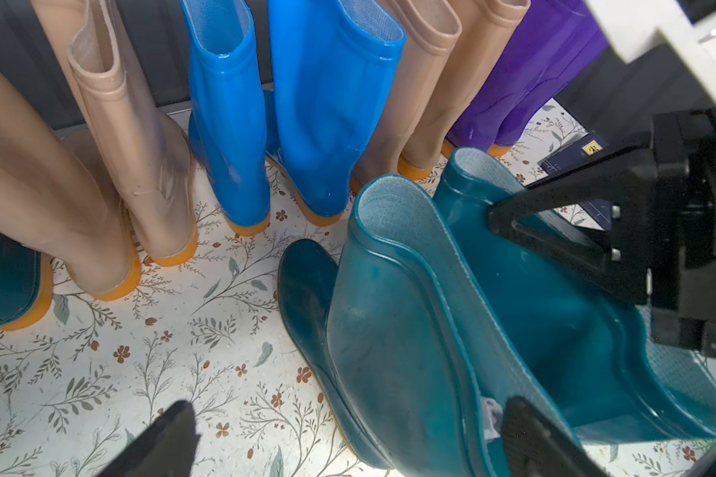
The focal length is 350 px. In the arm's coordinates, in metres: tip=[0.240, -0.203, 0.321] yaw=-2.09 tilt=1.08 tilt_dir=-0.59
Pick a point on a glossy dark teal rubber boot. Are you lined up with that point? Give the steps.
Glossy dark teal rubber boot: at (630, 389)
Spot straight below the gripper: (308, 456)
Offset right in the image ≈ 0.148 m
Offset up in the image ≈ 0.018 m
Image right, in the arm's axes = (cos(yaw), sin(yaw)) = (cos(-2.09), sin(-2.09)) = (-0.496, -0.868)
Image up, in the arm's axes = (-sin(yaw), cos(yaw)) = (0.868, -0.496)
Move = offset right * image right + offset up * image up = 0.148 * (-0.496, -0.868) + 0.018 * (0.868, -0.496) = (-0.058, -0.137) m
Goal = tip + move = (0.240, -0.203) + (-0.058, -0.137) = (0.182, -0.340) m
Length of the move = sqrt((-0.058)^2 + (-0.137)^2) = 0.149 m
Lined up (within 0.02 m)? 0.149 >= 0.02, so no
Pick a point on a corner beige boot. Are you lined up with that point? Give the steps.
Corner beige boot: at (142, 143)
Spot straight below the gripper: (308, 456)
Offset right in the image ≈ -0.143 m
Offset up in the image ≈ 0.181 m
Image right, in the arm's axes = (cos(yaw), sin(yaw)) = (cos(-2.09), sin(-2.09)) = (-0.496, -0.868)
Image up, in the arm's axes = (-sin(yaw), cos(yaw)) = (0.868, -0.496)
Move = offset right * image right + offset up * image up = -0.143 * (-0.496, -0.868) + 0.181 * (0.868, -0.496) = (0.228, 0.034) m
Goal = tip + move = (0.240, -0.203) + (0.228, 0.034) = (0.468, -0.169) m
Length of the move = sqrt(0.228^2 + 0.034^2) = 0.231 m
Lined up (within 0.02 m)? 0.231 >= 0.02, so no
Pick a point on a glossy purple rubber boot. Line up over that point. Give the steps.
Glossy purple rubber boot: at (544, 46)
Spot straight below the gripper: (308, 456)
Offset right in the image ≈ 0.236 m
Offset up in the image ≈ 0.356 m
Image right, in the arm's axes = (cos(yaw), sin(yaw)) = (cos(-2.09), sin(-2.09)) = (-0.496, -0.868)
Image up, in the arm's axes = (-sin(yaw), cos(yaw)) = (0.868, -0.496)
Move = offset right * image right + offset up * image up = 0.236 * (-0.496, -0.868) + 0.356 * (0.868, -0.496) = (0.192, -0.381) m
Goal = tip + move = (0.240, -0.203) + (0.192, -0.381) = (0.432, -0.584) m
Length of the move = sqrt(0.192^2 + (-0.381)^2) = 0.427 m
Lined up before the move (within 0.02 m)? 0.427 >= 0.02, so no
